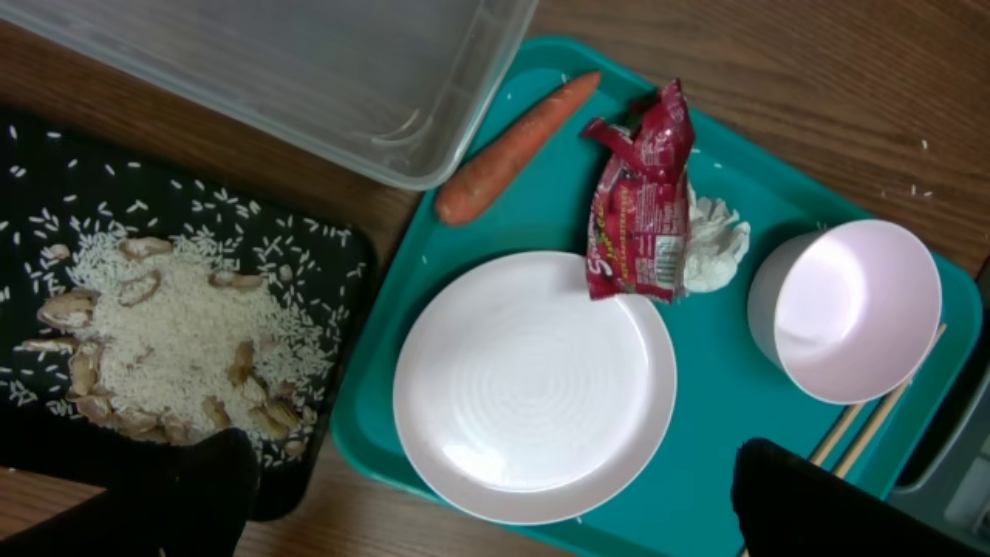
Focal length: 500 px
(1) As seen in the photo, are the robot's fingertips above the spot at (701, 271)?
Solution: no
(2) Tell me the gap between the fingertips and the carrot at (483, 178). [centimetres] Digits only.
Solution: 21.8
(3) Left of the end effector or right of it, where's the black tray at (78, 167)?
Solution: left
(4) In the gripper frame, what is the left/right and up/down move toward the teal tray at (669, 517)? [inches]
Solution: 5.2 right and 10.1 down
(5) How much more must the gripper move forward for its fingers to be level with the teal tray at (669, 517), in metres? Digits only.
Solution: 0.191
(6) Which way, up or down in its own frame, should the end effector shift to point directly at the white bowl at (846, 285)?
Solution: down
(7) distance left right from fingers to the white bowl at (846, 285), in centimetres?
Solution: 25.6 right
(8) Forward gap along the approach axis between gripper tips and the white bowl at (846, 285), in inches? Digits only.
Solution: 10.0
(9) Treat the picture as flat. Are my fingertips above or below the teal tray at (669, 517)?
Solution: above
